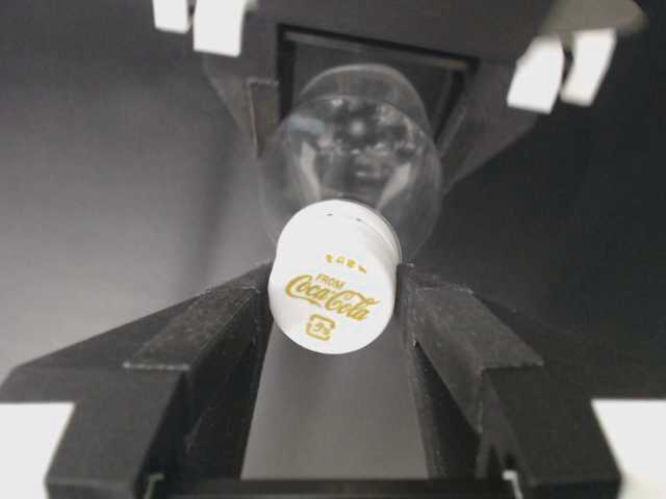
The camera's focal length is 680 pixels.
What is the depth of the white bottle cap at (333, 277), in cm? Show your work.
Physical size ≈ 3.9 cm
Endpoints: (325, 354), (342, 200)
Apparent size = sqrt((342 - 325)^2 + (354 - 200)^2) = 155 px
Distance from the camera = focal length * physical size / apparent size = 680 * 3.9 / 155 = 17.1 cm
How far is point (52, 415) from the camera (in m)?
0.080
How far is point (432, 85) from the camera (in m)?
0.329
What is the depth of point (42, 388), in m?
0.083
